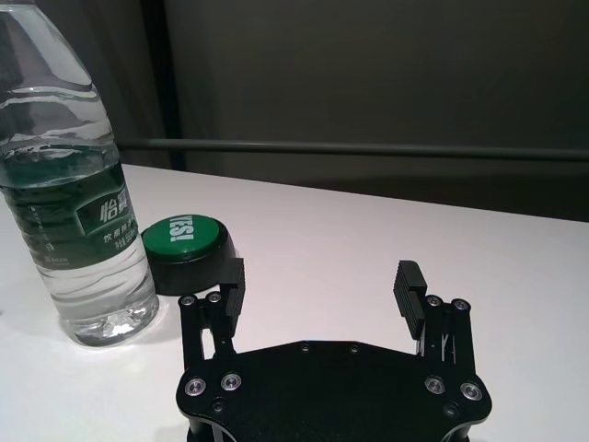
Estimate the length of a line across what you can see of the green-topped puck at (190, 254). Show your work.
Physical size ≈ 6.2 cm
Edges: (181, 216), (200, 290)
Size in the image = sqrt((200 - 181)^2 + (290 - 216)^2) = 76 px
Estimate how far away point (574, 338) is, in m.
0.25
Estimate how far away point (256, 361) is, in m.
0.11
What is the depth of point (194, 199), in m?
0.42
